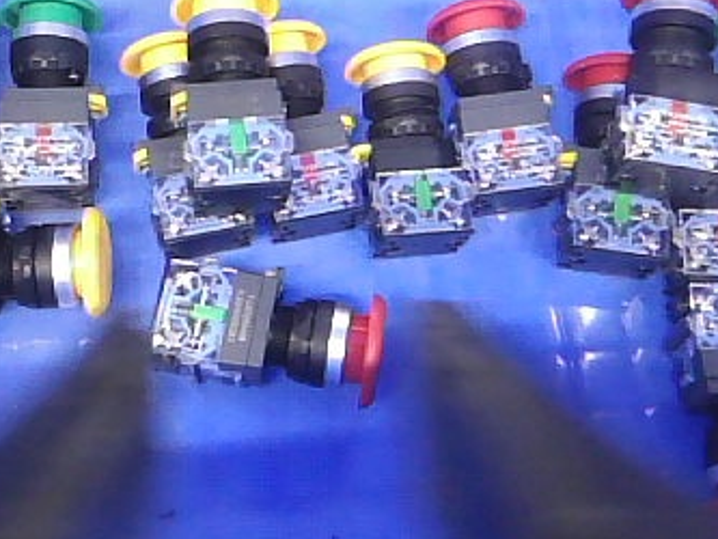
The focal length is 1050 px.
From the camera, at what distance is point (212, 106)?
342 mm

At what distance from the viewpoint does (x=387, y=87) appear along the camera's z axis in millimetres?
383

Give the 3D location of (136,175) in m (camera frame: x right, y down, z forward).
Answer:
(-0.083, -0.035, 0.389)

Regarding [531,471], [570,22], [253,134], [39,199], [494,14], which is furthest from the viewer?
[570,22]

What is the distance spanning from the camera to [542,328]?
1.284 feet

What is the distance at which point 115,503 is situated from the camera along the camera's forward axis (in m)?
0.11

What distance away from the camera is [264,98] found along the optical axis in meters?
0.35

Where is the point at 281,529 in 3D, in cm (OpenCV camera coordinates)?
(-2.6, 8.5, 36.3)

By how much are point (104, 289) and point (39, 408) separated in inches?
10.25

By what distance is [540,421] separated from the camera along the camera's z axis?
97 mm

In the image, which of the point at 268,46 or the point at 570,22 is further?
the point at 570,22

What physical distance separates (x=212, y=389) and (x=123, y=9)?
156mm

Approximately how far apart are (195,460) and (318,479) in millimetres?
42

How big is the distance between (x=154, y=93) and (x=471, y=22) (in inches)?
4.79

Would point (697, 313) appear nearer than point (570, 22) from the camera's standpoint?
Yes

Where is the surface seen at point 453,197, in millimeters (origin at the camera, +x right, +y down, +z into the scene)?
(33, -26, 376)

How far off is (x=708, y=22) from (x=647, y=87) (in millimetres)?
34

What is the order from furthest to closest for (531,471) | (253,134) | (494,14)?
(494,14), (253,134), (531,471)

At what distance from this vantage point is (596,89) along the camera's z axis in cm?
39.4

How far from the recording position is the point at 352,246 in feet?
1.29

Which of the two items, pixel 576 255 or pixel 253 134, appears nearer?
pixel 253 134

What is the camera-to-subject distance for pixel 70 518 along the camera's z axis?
9.4 cm

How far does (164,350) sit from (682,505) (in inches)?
10.98
